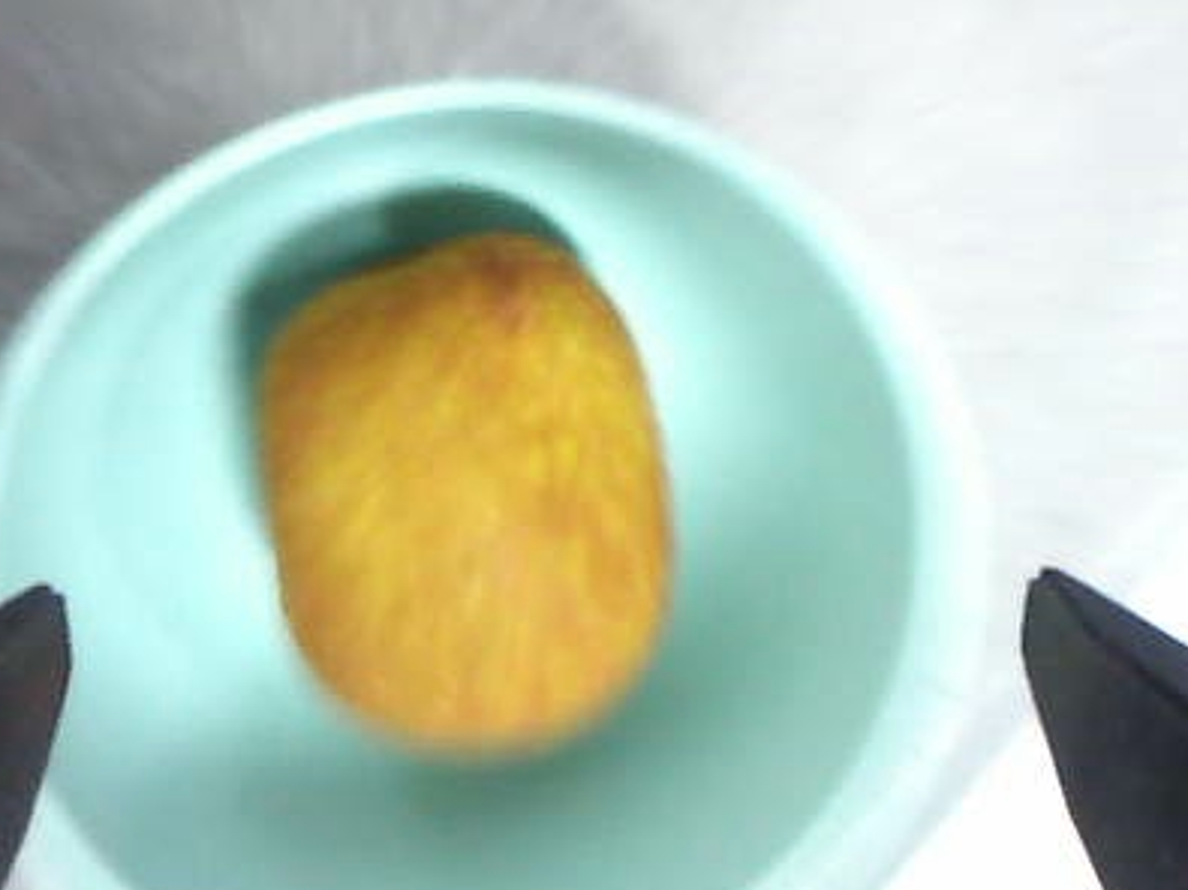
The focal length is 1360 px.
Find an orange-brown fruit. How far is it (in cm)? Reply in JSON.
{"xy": [467, 482], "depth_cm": 16.8}
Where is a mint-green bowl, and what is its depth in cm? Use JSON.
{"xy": [831, 464], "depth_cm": 18.3}
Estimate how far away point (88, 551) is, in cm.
18.2
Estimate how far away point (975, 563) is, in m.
0.228
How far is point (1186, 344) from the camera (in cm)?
22.7
